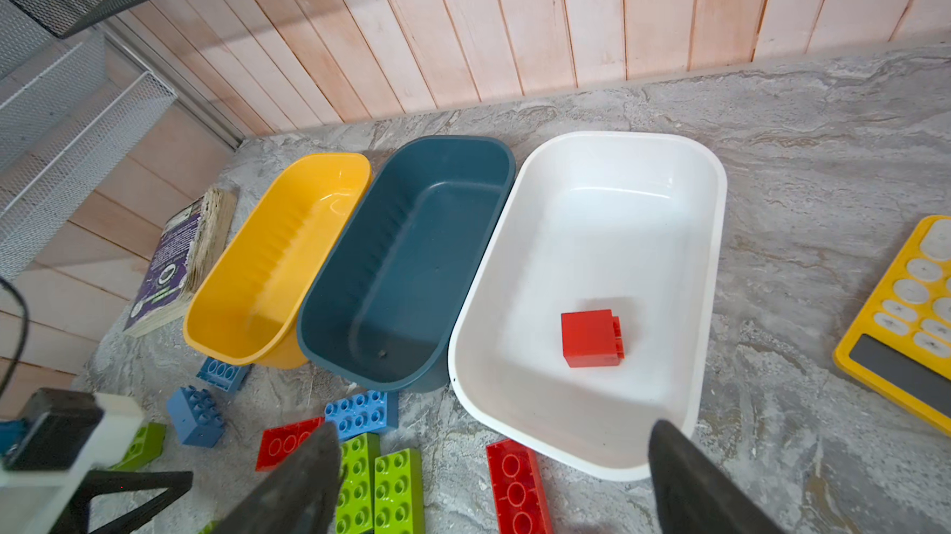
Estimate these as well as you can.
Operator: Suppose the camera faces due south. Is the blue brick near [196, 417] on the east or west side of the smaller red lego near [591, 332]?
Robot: East.
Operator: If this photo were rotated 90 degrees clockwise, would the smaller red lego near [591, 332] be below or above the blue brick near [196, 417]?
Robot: Below.
